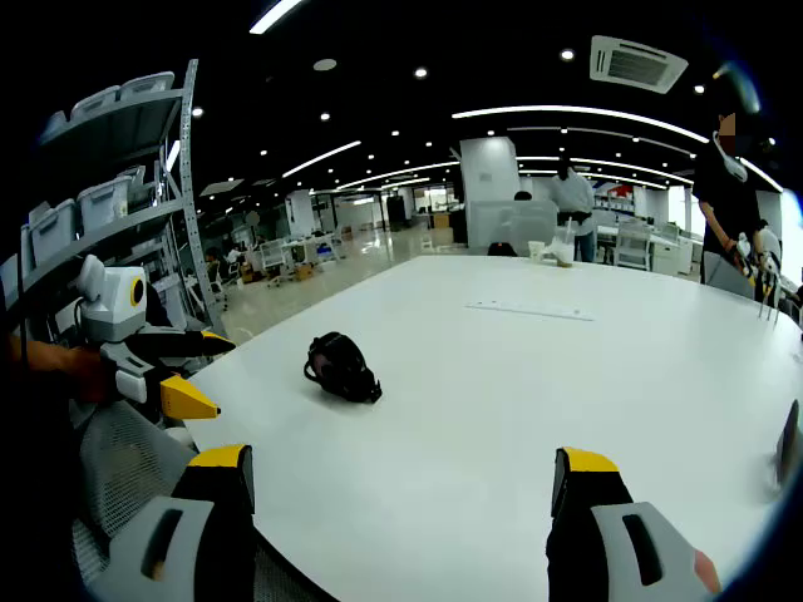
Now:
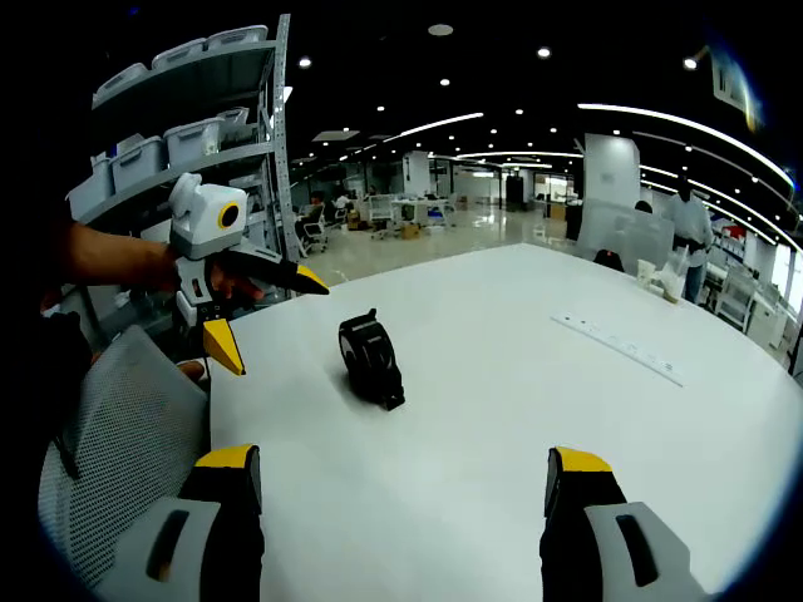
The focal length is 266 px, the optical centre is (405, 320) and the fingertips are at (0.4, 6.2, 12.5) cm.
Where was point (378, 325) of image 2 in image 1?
[344, 336]
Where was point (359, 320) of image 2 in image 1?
[327, 337]
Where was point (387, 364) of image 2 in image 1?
[361, 366]
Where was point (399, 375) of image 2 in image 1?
[372, 375]
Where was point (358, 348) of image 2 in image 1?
[334, 358]
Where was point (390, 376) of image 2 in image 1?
[366, 377]
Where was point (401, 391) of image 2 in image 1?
[377, 386]
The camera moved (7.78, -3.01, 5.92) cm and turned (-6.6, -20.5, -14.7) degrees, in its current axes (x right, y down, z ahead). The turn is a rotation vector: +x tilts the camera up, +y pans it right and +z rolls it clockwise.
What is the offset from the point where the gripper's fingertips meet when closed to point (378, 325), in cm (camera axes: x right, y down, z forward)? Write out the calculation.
Match in image 1: (344, 336)
Lens distortion: small
Without the rotation = (344, 336) rotated by (6.6, 20.5, 14.7) degrees = (441, 302)
Parallax in x = 441 - 378 = 63 px
Pixels from centre = 441 - 405 = 36 px
Depth = (focal length · move right - pixels from centre · move ahead) / parallax = (266 · 7.78 - 36 · 5.92) / 63 = (2069.48 - 213.12) / 63 = 1856.36 / 63 = 29.5 cm
Right of the camera = (x - centre x) · depth / focal length = (378 - 405) · 29.5 / 266 = -3.0 cm
Down from the camera = (y - centre y) · depth / focal length = (325 - 320) · 29.5 / 266 = 0.6 cm
Offset = (right, down, depth) - fingertips = (-3.0, 0.6, 29.5) - (0.4, 6.2, 12.5) = (-3.4, -5.6, 17.0) cm
Between the fingers? no
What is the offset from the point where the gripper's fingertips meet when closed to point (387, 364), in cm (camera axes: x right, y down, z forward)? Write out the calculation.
Match in image 1: (361, 366)
Lens distortion: small
Without the rotation = (361, 366) rotated by (6.6, 20.5, 14.7) degrees = (450, 335)
Parallax in x = 450 - 387 = 63 px
Pixels from centre = 450 - 405 = 45 px
Depth = (focal length · move right - pixels from centre · move ahead) / parallax = (266 · 7.78 - 45 · 5.92) / 63 = (2069.48 - 266.4) / 63 = 1803.08 / 63 = 28.6 cm
Right of the camera = (x - centre x) · depth / focal length = (387 - 405) · 28.6 / 266 = -1.9 cm
Down from the camera = (y - centre y) · depth / focal length = (364 - 320) · 28.6 / 266 = 4.7 cm
Offset = (right, down, depth) - fingertips = (-1.9, 4.7, 28.6) - (0.4, 6.2, 12.5) = (-2.3, -1.5, 16.1) cm
Between the fingers? no
